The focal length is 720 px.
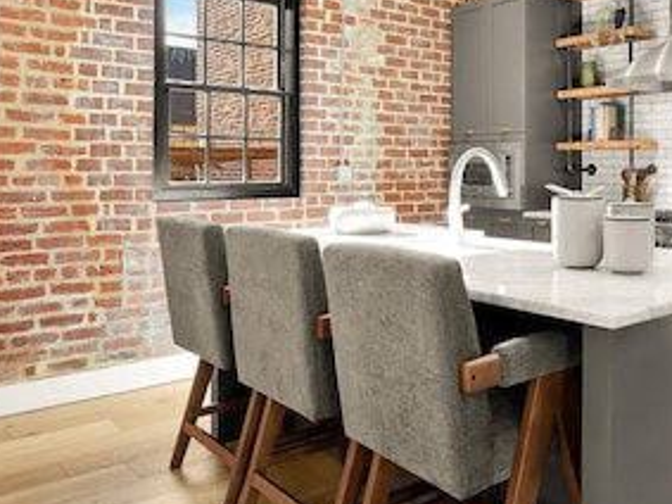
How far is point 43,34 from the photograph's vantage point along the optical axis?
399 centimetres

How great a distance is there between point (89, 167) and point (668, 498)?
342cm

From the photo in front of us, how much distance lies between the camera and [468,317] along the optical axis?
1.62 m

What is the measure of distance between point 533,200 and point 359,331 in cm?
351

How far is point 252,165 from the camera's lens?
4923 mm

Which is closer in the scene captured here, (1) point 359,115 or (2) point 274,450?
(2) point 274,450

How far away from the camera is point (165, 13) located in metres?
4.33

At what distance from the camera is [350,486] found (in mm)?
2198

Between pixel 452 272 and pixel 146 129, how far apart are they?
3.09 metres

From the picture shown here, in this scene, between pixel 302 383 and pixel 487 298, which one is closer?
pixel 487 298

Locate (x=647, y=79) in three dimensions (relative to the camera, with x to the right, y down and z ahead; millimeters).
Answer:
(1901, -1048, 4046)

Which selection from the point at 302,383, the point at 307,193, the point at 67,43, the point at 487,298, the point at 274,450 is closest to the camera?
the point at 487,298

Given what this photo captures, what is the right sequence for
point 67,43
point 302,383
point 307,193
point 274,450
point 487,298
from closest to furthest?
point 487,298
point 302,383
point 274,450
point 67,43
point 307,193

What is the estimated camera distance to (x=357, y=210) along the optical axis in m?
3.11

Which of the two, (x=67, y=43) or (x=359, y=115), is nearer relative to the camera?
(x=67, y=43)

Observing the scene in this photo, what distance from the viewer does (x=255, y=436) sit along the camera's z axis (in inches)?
113

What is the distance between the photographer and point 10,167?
399cm

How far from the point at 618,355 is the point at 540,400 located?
0.78 ft

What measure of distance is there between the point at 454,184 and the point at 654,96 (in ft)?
9.17

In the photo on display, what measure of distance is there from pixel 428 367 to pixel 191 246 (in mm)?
1381

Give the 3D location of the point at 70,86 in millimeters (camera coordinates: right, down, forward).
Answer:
(-1376, -896, 4074)

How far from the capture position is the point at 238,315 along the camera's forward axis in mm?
2564

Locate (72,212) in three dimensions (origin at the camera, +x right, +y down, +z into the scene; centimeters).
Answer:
(-136, -23, 416)
